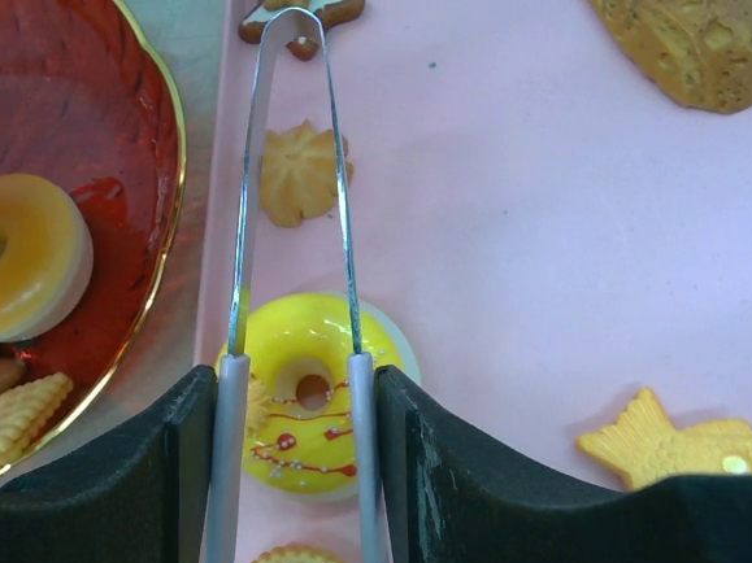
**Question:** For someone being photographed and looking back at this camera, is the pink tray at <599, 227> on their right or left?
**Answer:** Left

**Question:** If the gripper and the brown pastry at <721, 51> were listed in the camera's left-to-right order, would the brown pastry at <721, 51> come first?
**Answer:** No

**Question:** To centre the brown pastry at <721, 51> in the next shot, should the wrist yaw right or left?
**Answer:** Right

